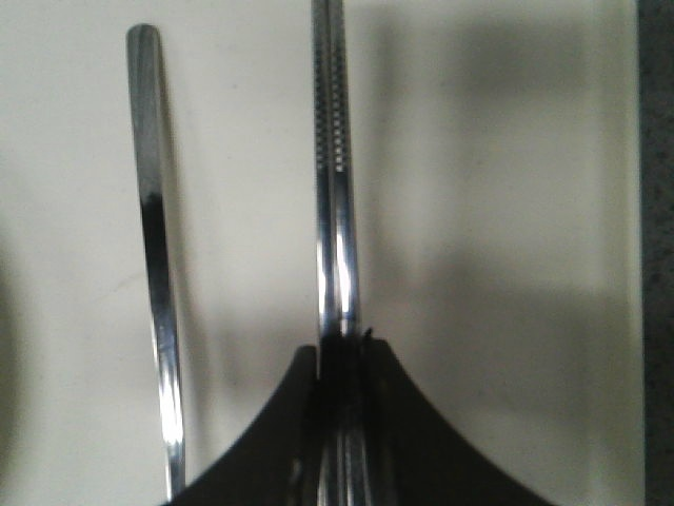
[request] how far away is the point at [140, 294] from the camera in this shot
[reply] Around 6.0 inches.
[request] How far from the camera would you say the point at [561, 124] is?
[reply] Around 5.4 inches.
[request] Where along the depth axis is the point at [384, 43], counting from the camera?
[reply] Around 5.7 inches.
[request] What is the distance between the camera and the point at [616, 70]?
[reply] Around 5.2 inches.
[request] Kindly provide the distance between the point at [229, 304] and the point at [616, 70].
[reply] Around 4.7 inches.
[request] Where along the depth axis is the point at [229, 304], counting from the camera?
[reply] Around 5.9 inches.
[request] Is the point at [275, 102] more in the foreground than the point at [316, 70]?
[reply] No.
